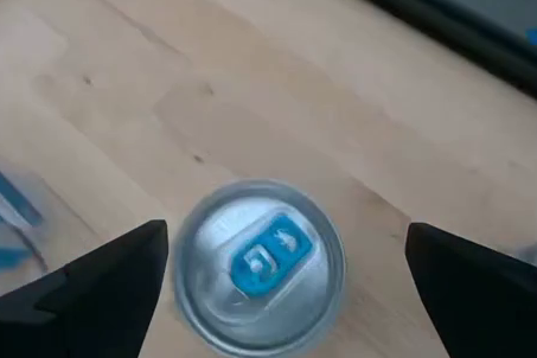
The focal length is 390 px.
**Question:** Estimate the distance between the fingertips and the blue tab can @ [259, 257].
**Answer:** 12 millimeters from the fingertips.

